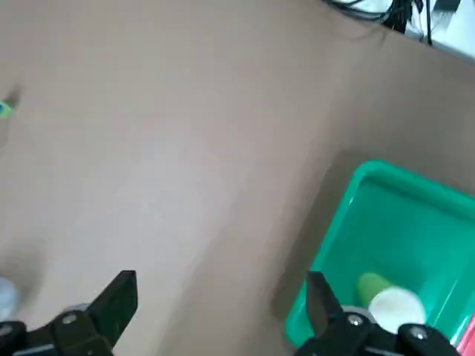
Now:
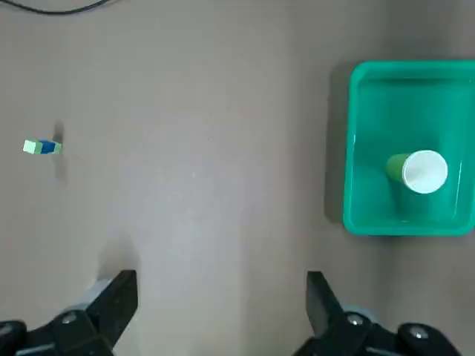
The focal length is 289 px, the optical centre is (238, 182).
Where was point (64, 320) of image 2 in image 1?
on the gripper
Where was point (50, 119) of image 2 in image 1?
[10, 78]
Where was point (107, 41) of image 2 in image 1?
[108, 22]
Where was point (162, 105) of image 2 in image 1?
[139, 115]
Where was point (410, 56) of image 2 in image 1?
[426, 173]
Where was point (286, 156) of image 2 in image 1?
[251, 225]
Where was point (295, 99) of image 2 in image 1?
[286, 167]
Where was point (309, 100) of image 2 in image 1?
[301, 175]
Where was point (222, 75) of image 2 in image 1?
[217, 109]
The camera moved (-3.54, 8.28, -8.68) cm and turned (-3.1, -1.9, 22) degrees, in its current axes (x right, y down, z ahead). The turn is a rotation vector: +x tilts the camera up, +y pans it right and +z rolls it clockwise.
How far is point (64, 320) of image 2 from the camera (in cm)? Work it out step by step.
Same point in image 1: it moves with the camera, so can't triangulate
Depth by eye ≈ 9.5 cm
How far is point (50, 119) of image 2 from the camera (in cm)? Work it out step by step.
Same point in image 1: (10, 78)
Lens distortion: small
Without the rotation = (10, 78) rotated by (3.1, 1.9, -22) degrees = (-2, 154)
Parallax in x = -2 - 50 = -52 px
Pixels from centre = -2 - 238 = -240 px
Depth = (focal length * move right - pixels from centre * move ahead) / parallax = (289 * (-3.54) - (-240) * (-8.68)) / (-52) = (-1023.06 - 2083.2) / (-52) = -3106.26 / (-52) = 59.7 cm
